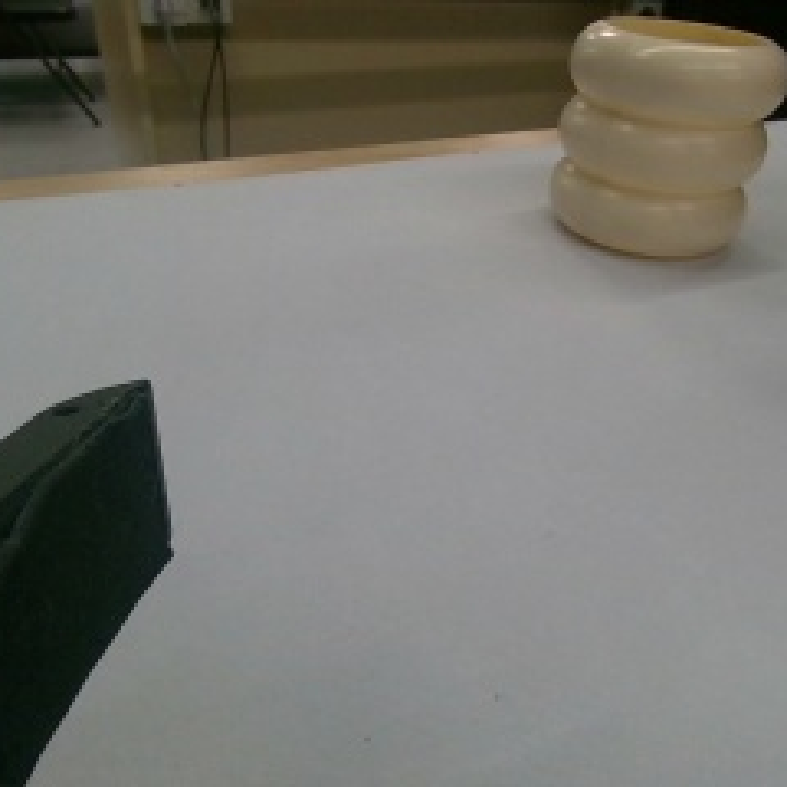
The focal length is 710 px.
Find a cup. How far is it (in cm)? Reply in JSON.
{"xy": [670, 139], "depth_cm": 32.7}
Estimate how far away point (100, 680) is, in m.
0.15
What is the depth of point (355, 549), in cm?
18.9
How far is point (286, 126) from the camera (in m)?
1.58
